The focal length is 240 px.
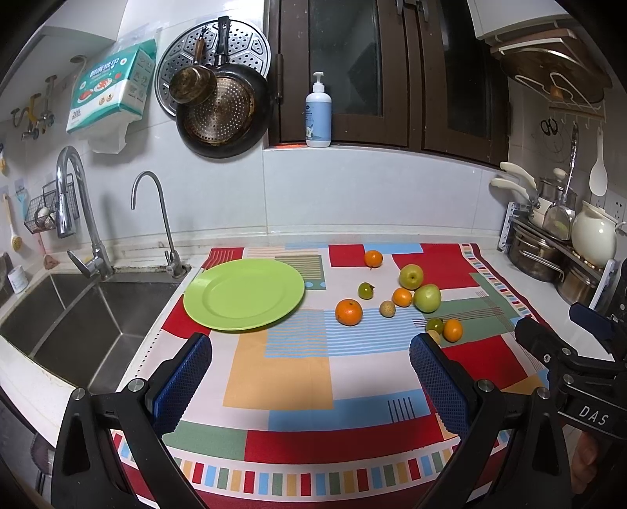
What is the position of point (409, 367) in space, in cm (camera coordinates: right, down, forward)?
(13.3, 13.7, 28.4)

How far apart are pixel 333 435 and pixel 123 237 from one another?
752mm

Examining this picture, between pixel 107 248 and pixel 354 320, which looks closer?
pixel 354 320

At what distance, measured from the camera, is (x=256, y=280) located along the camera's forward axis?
0.469 m

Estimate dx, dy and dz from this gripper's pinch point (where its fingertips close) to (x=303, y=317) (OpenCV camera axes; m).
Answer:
(-0.012, 0.049, 0.251)

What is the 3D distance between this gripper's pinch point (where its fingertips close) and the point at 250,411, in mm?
180

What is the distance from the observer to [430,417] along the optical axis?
0.214 meters

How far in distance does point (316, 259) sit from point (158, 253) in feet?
1.459

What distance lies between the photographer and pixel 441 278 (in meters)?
0.479

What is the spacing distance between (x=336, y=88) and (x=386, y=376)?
25.10 inches

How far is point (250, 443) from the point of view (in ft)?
0.647

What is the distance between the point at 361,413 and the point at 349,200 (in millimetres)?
469

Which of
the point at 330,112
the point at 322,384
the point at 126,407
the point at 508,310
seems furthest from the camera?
the point at 330,112

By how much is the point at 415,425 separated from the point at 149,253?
0.726 metres

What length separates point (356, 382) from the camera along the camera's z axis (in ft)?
0.886

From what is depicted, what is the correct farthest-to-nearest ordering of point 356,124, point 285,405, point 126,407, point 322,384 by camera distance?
1. point 356,124
2. point 322,384
3. point 285,405
4. point 126,407

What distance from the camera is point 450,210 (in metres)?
0.582

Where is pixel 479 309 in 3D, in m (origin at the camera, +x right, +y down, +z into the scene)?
(0.323, 0.085, 0.375)

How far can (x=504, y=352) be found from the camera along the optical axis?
0.278m

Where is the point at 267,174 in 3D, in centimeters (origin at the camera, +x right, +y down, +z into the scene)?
(-10.0, -21.2, 52.7)

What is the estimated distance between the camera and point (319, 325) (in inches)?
14.39

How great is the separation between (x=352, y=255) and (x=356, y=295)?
15.1 cm

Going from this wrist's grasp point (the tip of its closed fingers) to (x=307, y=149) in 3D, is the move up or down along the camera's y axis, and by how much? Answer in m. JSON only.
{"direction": "up", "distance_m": 0.299}

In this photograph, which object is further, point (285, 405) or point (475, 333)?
point (475, 333)

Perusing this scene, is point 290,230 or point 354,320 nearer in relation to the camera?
point 354,320

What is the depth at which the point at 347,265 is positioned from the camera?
53.4 cm

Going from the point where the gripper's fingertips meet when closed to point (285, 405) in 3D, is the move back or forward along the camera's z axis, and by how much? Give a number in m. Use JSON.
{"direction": "forward", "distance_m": 0.112}
